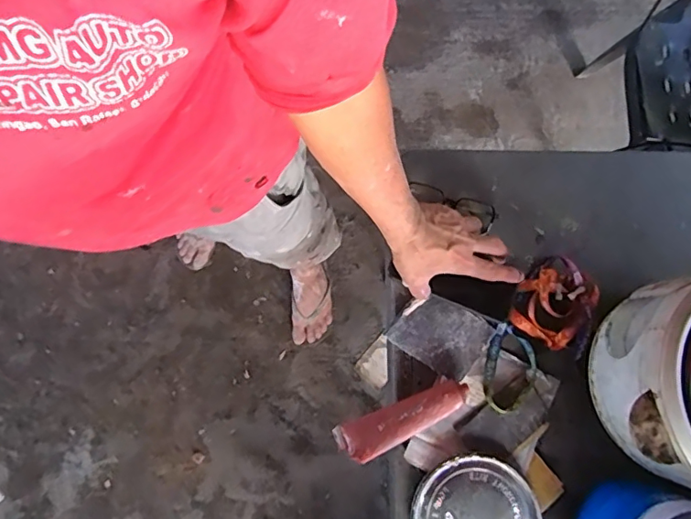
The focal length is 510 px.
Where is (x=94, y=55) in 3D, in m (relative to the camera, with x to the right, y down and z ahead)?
(-0.104, -0.085, 0.211)

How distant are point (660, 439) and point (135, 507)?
4.249 feet

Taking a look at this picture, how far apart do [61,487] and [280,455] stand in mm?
570

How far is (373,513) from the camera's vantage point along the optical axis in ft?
4.532

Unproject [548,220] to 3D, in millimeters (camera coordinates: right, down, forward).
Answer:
(290, -57, 711)

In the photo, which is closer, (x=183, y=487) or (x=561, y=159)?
(x=561, y=159)

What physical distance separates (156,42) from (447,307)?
53.8cm

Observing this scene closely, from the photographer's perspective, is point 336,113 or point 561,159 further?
point 561,159

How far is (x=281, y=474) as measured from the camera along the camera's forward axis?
4.530 ft

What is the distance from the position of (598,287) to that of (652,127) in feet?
1.985

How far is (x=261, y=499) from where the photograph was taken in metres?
1.383

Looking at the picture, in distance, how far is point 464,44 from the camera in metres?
1.503

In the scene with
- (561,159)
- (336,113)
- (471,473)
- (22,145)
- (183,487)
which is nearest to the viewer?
(22,145)

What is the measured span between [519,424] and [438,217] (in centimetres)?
29.4

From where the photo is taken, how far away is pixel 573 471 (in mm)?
664

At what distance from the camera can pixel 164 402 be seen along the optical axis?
1406 mm

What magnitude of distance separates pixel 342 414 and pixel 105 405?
2.041 feet

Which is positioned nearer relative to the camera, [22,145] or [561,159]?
[22,145]

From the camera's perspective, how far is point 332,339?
4.608 ft

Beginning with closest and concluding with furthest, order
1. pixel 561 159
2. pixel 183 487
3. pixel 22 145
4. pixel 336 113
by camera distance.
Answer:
1. pixel 22 145
2. pixel 336 113
3. pixel 561 159
4. pixel 183 487

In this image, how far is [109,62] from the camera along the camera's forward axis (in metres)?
0.222

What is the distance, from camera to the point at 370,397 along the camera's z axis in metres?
1.387

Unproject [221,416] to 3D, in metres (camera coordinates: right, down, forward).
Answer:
(-0.323, 0.407, 1.403)
